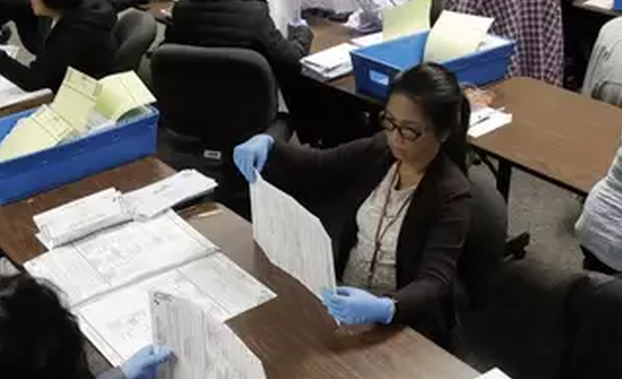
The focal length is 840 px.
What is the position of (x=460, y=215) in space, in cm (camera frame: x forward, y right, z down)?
(195, 34, 6)

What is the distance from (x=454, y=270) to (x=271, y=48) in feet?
4.67

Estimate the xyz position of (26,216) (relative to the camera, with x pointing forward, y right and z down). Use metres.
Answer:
(2.21, -0.76, 0.07)

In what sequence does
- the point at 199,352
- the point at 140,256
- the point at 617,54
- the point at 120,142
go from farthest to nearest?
the point at 617,54 > the point at 120,142 > the point at 140,256 > the point at 199,352

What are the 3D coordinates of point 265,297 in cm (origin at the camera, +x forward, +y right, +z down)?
(186, -10, 24)

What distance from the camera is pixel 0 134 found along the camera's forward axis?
2.50 meters

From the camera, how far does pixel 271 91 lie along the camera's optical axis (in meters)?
2.85

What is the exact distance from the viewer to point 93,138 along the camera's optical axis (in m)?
2.35

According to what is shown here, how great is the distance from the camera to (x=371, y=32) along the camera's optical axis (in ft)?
11.8

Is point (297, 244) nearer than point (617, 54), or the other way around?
point (297, 244)

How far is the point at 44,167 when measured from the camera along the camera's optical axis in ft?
7.50

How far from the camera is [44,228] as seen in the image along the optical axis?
212 cm

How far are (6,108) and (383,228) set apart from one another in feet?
4.95

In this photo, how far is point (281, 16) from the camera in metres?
3.43

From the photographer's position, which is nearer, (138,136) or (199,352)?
(199,352)

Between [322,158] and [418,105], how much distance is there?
406mm

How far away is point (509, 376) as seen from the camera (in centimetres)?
175

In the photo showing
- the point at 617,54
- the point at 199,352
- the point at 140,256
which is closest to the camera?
the point at 199,352

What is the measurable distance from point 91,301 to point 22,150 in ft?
2.16

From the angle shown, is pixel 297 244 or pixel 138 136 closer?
pixel 297 244

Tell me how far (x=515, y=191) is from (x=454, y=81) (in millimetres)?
2009

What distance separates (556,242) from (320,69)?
1.23m

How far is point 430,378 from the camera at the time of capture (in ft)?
5.37
